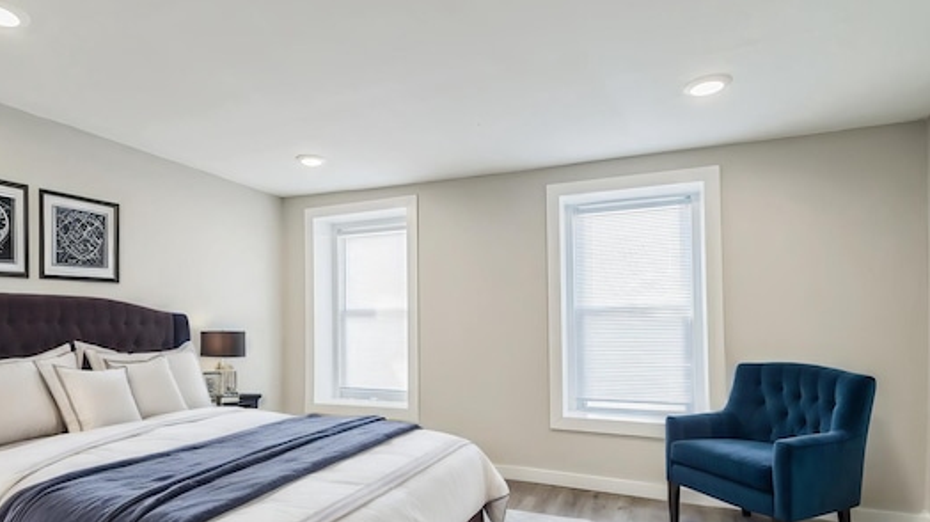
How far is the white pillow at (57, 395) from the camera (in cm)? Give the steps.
Edge pixels: (60, 354), (67, 432)
Actual size ≈ 39.2 cm
Size in the image = √((67 − 60)² + (432 − 354)²) = 78 px
Focal length ≈ 550 px
Distance from the camera = focal length × actual size / size in the image = 550 × 39.2 / 78 = 276.4 cm
